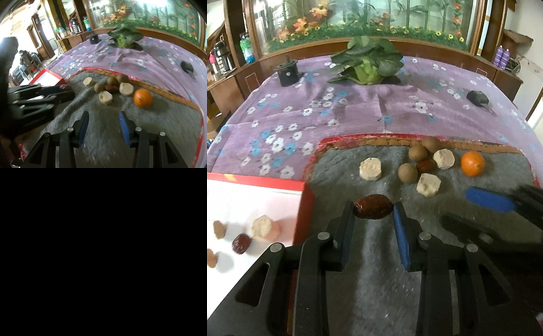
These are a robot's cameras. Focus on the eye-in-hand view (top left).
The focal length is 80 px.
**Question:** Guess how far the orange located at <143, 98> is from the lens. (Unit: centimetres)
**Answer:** 12.3

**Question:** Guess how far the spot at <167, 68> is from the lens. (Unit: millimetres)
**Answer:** 208

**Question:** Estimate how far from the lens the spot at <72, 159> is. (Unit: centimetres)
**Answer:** 3.7

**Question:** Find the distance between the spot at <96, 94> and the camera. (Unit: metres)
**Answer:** 0.185

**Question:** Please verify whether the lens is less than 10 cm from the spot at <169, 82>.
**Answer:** no

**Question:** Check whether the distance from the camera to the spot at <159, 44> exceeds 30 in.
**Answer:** no

